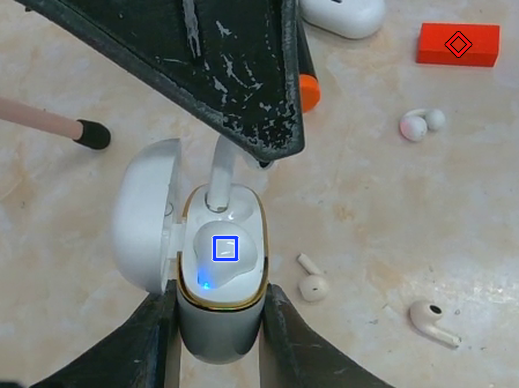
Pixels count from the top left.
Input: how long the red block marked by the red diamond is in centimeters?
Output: 5.1 centimetres
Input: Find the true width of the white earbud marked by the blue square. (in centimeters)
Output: 1.5 centimetres
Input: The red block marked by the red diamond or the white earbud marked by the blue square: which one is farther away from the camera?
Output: The red block
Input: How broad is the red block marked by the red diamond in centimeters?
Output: 2.8 centimetres
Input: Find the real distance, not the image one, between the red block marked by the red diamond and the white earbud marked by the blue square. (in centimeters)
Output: 30.1 centimetres
